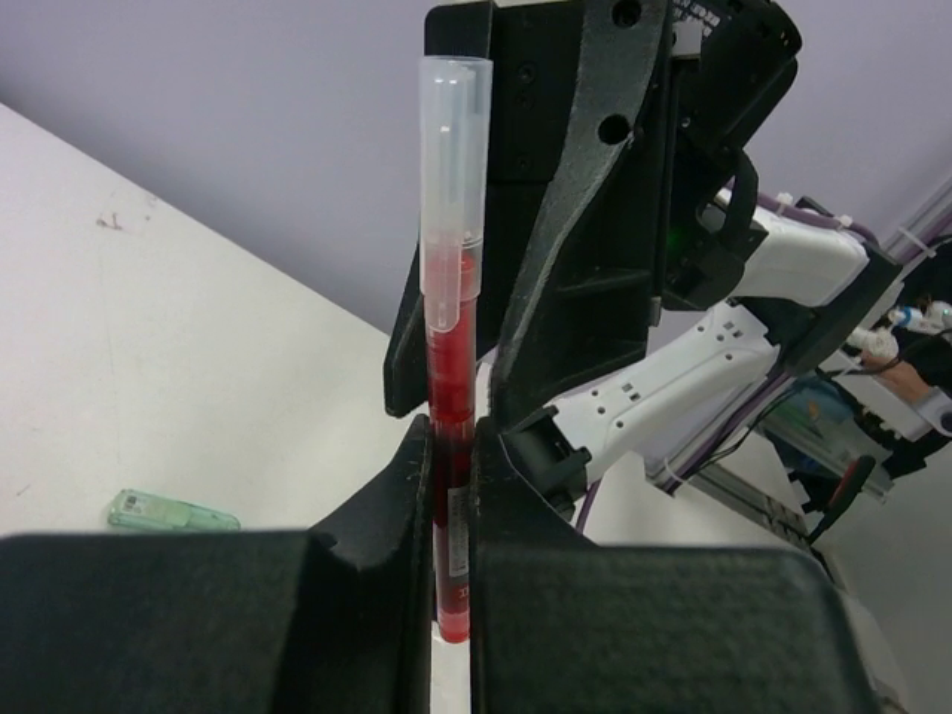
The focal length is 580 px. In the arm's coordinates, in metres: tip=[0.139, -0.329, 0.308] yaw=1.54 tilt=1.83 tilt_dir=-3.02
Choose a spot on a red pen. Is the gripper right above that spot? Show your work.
Red pen: at (454, 82)
Spot straight below the gripper: (453, 457)
Error right in the picture: about -0.041 m
Error up in the picture: about 0.007 m
Picture right, in the arm's axes = (cos(yaw), sin(yaw)) = (cos(1.54), sin(1.54)) = (0.031, 1.000)
Picture up, in the arm's axes = (-sin(yaw), cos(yaw)) = (-1.000, 0.031)
Move = error right * picture right + error up * picture up = -0.041 * (0.031, 1.000) + 0.007 * (-1.000, 0.031) = (-0.008, -0.041) m
Target = tip + move = (0.139, -0.329) + (-0.008, -0.041) = (0.131, -0.370) m
Length of the move = sqrt((-0.008)^2 + (-0.041)^2) = 0.042 m
Lined up (within 0.02 m)? 0.042 >= 0.02, so no
